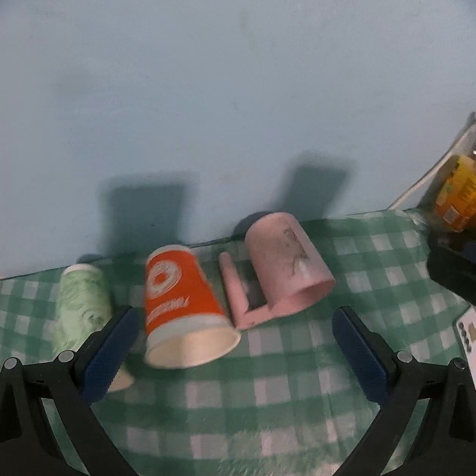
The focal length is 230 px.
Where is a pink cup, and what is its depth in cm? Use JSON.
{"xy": [293, 275], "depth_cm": 20.2}
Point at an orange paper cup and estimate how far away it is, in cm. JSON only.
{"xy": [188, 328], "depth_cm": 16.4}
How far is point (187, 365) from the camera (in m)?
0.211
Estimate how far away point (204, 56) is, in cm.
12.9
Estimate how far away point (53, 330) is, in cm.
22.2
